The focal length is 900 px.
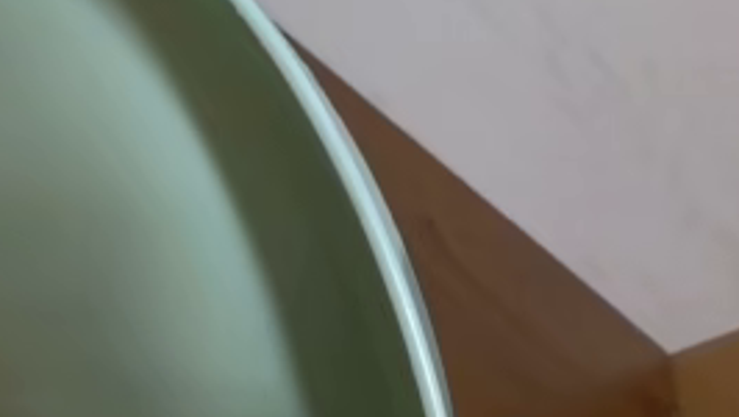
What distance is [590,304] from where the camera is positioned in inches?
32.92

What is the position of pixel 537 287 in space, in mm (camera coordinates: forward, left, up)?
(767, -145, -68)

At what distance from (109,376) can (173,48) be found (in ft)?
0.14

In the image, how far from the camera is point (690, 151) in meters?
0.69

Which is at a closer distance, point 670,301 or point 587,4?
point 587,4

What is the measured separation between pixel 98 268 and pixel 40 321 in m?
0.01

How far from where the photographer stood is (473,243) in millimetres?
713

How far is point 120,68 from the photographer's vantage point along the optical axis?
115 mm

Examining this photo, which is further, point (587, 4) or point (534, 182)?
point (534, 182)

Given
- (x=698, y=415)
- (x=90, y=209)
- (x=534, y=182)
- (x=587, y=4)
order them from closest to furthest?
(x=90, y=209), (x=587, y=4), (x=534, y=182), (x=698, y=415)

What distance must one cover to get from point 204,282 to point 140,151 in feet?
0.06

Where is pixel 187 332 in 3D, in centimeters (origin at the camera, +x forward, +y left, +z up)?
(11.8, 2.3, -1.6)

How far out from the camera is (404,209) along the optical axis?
2.135ft

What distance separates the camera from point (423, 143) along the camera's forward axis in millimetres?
688

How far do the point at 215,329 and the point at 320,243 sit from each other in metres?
0.02

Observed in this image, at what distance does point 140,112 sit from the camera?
11.6cm

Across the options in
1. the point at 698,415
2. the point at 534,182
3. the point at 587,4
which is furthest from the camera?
the point at 698,415

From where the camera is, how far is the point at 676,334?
88.2cm

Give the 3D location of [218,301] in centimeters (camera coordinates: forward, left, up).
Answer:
(11.6, 1.9, -1.2)

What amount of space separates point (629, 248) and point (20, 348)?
710mm

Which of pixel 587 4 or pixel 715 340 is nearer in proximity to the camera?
pixel 587 4

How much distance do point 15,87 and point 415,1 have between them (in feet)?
1.61

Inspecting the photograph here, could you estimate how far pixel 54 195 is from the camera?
12.1cm
